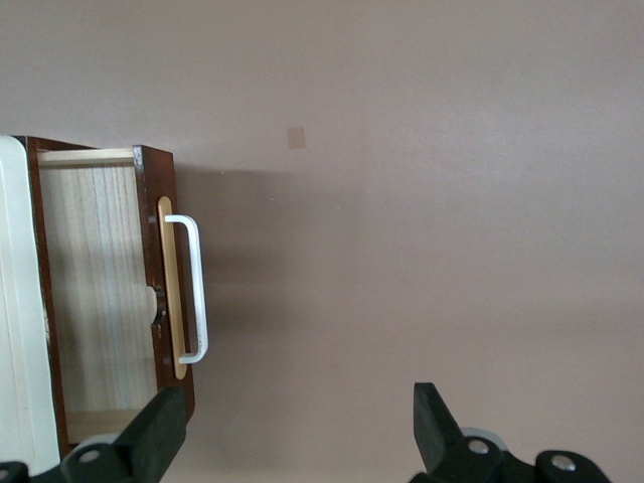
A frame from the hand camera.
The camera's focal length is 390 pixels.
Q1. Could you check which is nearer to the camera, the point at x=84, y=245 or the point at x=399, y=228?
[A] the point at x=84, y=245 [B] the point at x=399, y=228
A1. [A]

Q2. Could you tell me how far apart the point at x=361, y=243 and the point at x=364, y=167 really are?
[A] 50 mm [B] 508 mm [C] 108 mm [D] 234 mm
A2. [C]

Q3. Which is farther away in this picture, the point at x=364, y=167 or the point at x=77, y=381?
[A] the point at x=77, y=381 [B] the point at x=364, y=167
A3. [B]

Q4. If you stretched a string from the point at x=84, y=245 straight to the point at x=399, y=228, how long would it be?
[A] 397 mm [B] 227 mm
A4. [A]

